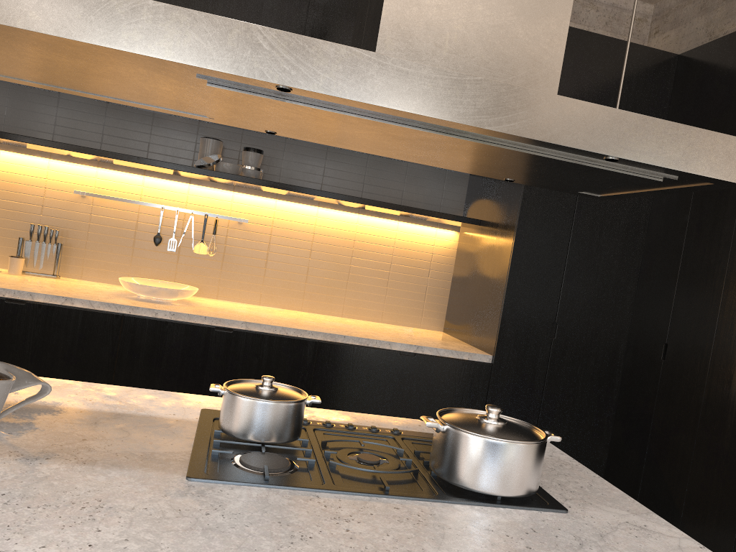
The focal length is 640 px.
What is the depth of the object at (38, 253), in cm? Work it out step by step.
Opposite edges: (41, 224), (41, 275)
Real size ≈ 33.3 cm
Apparent size = 275 − 224 = 51 px
Depth = focal length × real size ÷ apparent size = 640 × 33.3 ÷ 51 = 417.9 cm
